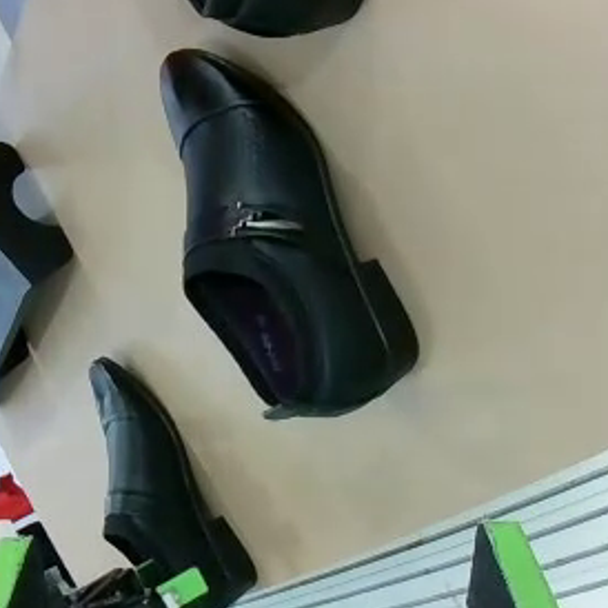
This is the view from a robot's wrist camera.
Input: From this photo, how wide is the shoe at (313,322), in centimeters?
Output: 10.4 centimeters
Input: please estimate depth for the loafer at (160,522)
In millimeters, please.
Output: 711 millimeters
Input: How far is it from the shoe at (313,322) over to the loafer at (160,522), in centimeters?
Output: 33.4 centimeters
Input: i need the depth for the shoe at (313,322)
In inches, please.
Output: 17.9 inches
